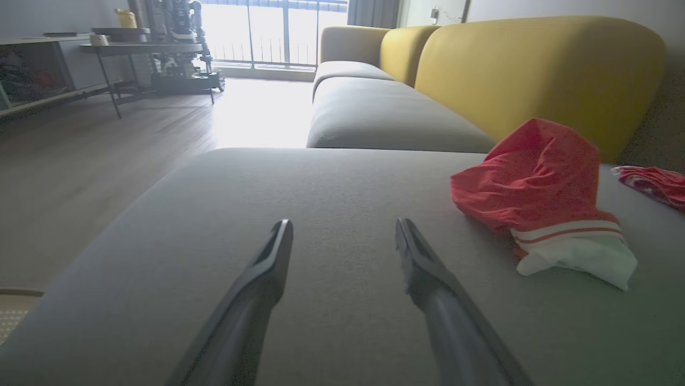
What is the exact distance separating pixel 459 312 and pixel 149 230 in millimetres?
341

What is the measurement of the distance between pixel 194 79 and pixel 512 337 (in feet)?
9.782

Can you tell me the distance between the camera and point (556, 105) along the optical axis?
653mm

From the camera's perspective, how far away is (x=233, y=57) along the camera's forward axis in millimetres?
3472

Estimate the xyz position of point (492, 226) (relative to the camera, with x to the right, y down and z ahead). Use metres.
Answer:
(0.161, 0.043, 0.275)

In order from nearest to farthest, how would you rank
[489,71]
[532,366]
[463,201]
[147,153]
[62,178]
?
1. [532,366]
2. [463,201]
3. [489,71]
4. [62,178]
5. [147,153]

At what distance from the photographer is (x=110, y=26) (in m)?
2.468

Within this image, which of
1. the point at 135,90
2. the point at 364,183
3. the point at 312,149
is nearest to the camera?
the point at 364,183

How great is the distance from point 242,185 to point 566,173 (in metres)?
0.396

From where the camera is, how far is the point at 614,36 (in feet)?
1.841

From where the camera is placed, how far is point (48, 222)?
2.831 feet

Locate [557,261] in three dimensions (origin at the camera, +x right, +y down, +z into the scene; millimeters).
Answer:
(217, 76, 253)

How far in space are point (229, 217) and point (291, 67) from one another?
3704mm

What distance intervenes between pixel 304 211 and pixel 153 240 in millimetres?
167

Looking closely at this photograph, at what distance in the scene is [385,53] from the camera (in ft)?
7.640

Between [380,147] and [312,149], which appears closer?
[312,149]

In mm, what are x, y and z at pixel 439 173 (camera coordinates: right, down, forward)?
(163, -20, 430)

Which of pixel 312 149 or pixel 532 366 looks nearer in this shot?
pixel 532 366

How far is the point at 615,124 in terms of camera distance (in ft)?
2.135

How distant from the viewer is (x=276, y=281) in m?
0.079

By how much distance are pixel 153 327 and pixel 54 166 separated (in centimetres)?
158.2

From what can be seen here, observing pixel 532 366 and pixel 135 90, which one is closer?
pixel 532 366

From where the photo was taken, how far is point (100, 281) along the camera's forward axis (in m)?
0.237
